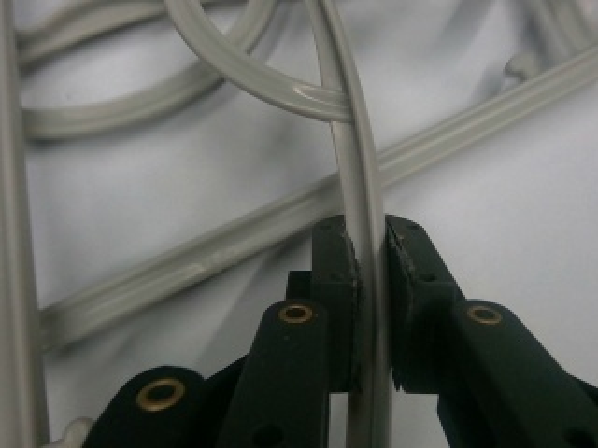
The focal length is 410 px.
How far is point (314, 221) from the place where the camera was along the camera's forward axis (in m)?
0.102

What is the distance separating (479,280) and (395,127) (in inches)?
2.32

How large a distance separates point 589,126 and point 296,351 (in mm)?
143

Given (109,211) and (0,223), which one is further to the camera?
(109,211)

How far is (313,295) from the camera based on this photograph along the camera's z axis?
75 mm

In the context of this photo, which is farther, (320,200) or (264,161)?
(264,161)

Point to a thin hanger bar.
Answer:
(357, 159)

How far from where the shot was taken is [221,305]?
0.386 ft

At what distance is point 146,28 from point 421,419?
15.2 centimetres

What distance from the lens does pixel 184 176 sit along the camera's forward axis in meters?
0.135

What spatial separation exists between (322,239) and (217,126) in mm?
66

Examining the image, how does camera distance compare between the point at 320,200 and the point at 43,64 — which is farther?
the point at 43,64

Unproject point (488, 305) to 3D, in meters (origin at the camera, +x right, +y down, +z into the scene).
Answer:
(0.033, 0.014, 0.069)

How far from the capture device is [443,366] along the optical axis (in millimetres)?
67

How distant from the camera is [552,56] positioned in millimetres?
146

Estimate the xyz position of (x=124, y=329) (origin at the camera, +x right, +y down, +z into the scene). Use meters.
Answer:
(-0.043, 0.026, 0.105)

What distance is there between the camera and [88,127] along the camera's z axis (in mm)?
122

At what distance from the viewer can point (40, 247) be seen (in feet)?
0.422
